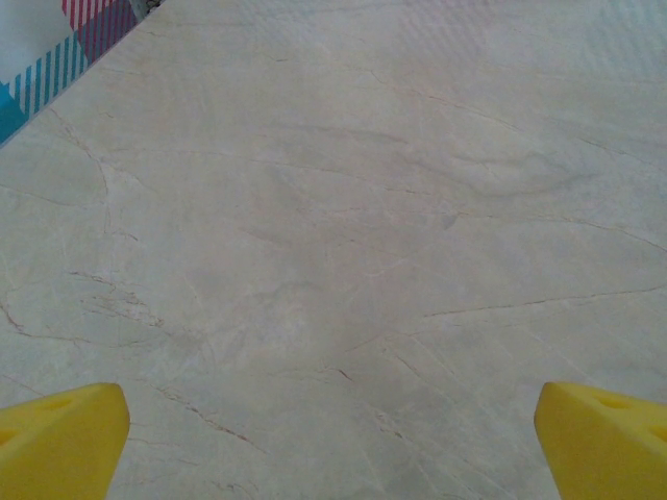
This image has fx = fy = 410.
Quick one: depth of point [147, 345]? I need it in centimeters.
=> 15.8 cm
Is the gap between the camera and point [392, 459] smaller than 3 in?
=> No
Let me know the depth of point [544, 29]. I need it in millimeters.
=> 304 mm
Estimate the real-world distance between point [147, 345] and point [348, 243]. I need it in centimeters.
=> 9.3 cm
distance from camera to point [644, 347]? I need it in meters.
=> 0.153 m
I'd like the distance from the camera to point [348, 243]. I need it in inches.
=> 7.3 in
